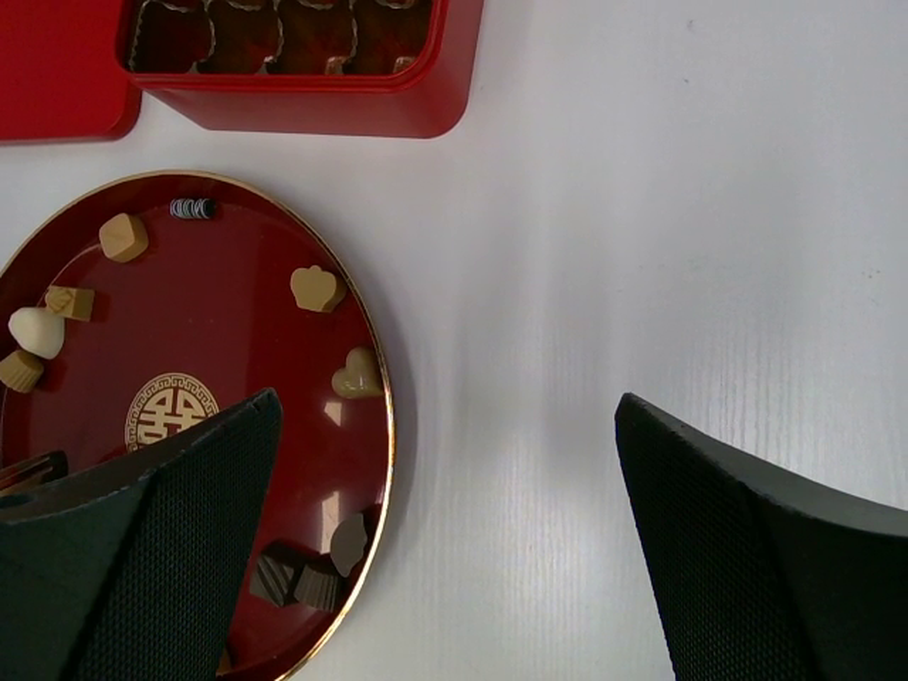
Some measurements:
### Would the red lid be cut away before the middle if you cropped the photo bit by bit from its left side? Return JSON.
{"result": "yes"}

### Is the statement 'the red lid is to the right of the gripper, as the camera sees it' false or true? Return JSON.
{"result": "false"}

